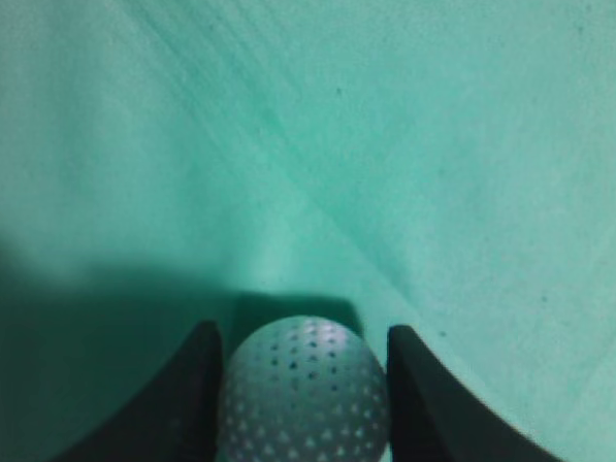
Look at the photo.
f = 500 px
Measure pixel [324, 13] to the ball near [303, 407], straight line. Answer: 109mm
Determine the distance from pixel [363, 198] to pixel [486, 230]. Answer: 37mm
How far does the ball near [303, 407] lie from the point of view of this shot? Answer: 107mm
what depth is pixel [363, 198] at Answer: 150mm
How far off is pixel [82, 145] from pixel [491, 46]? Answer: 124mm
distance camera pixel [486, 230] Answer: 150mm
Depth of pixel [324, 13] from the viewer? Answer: 147mm
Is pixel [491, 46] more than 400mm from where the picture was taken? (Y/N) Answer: N
